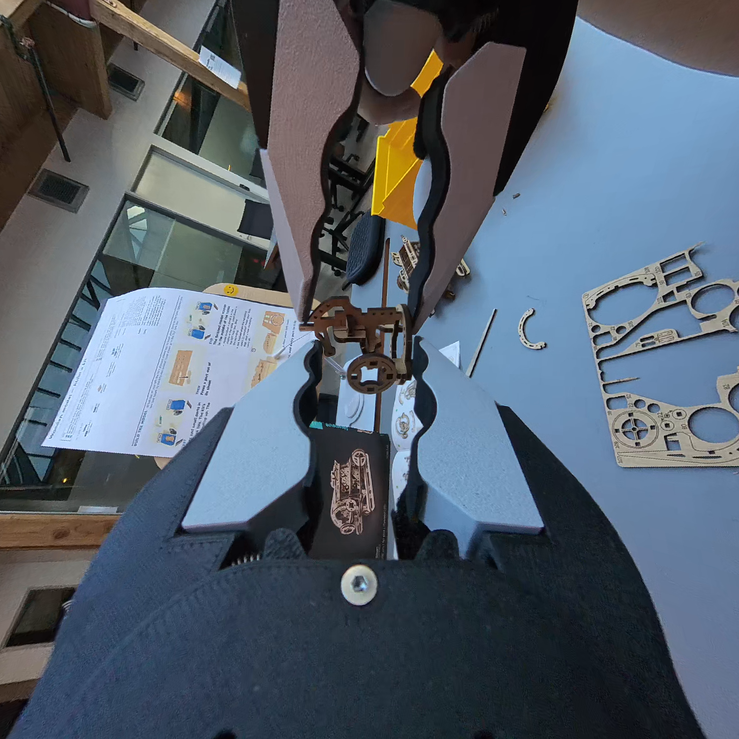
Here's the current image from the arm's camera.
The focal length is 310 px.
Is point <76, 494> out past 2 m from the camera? yes
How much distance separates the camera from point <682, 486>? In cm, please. roughly 22.1 cm
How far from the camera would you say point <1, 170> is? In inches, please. roughly 133.1 in
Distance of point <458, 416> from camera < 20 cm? yes
